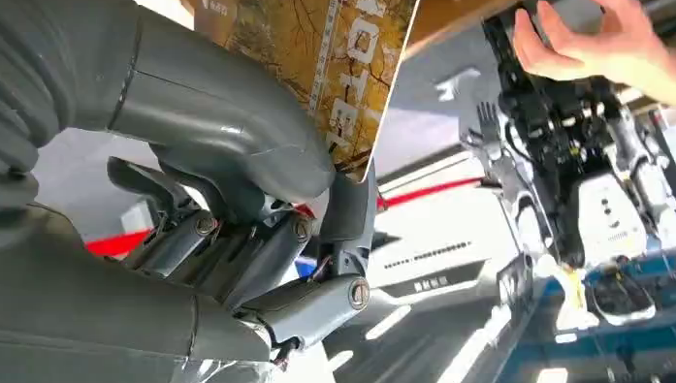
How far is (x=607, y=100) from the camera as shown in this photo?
1.977m

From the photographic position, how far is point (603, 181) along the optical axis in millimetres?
1815

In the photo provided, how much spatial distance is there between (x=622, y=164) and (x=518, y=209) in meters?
0.547

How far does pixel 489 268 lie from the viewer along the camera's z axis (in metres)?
7.070

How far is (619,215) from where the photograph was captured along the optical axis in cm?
180.4

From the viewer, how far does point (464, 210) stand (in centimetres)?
726.8

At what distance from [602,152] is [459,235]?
5556mm

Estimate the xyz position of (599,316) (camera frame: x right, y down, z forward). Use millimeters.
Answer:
(1207, 578, 1927)

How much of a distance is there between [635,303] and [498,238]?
17.392 ft

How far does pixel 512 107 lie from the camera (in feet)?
6.460

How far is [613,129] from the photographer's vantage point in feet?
6.454

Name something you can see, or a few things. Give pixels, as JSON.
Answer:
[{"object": "card", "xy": [324, 43]}]

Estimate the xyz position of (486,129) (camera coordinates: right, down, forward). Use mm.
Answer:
(688, -288, 1974)

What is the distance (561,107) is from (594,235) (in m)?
0.601

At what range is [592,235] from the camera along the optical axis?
181.5cm
